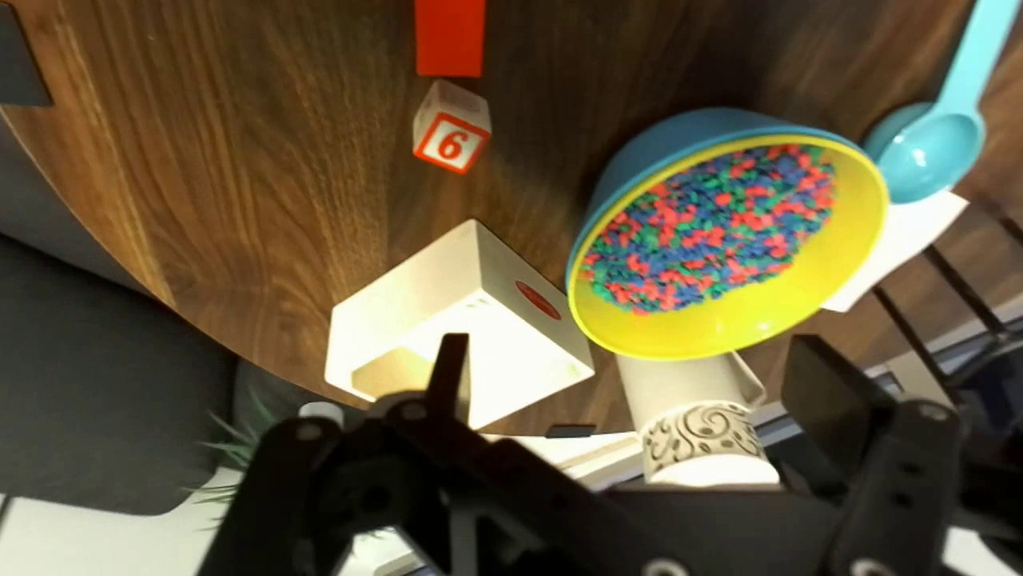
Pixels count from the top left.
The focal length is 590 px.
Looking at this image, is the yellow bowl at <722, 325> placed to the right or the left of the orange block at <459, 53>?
Right
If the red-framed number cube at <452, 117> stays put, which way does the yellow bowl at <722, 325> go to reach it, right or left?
Left
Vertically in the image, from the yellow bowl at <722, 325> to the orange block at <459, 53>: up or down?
Up
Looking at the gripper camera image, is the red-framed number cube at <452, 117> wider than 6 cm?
No
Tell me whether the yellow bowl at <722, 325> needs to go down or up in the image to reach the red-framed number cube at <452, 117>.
Up
